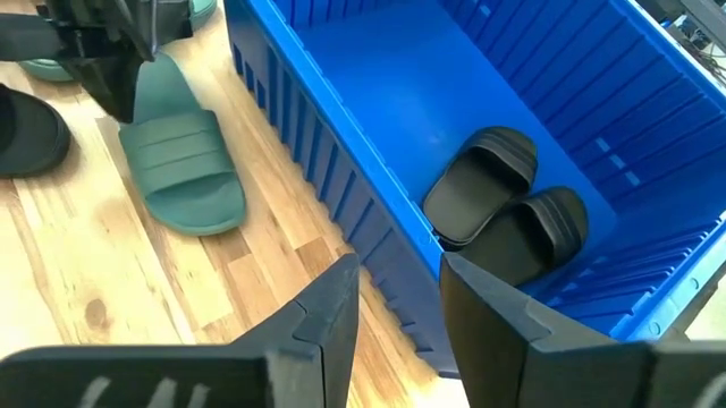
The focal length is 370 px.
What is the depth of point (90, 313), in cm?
34.8
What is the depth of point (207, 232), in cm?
39.1
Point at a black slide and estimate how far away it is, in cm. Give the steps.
Pixel: (488, 177)
Edges: (456, 156), (500, 208)
Size in pixels = √((500 - 456)² + (208 - 156)²) = 68 px
Physical size ≈ 9.2 cm
Distance from the camera = focal length × physical size / size in pixels = 370 × 9.2 / 68 = 50.1 cm
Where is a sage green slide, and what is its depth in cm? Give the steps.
Pixel: (172, 141)
Edges: (130, 165), (220, 132)
Size in pixels = √((220 - 130)² + (165 - 132)²) = 96 px
Physical size ≈ 9.8 cm
Distance from the camera = focal length × physical size / size in pixels = 370 × 9.8 / 96 = 37.8 cm
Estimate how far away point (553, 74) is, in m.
0.54
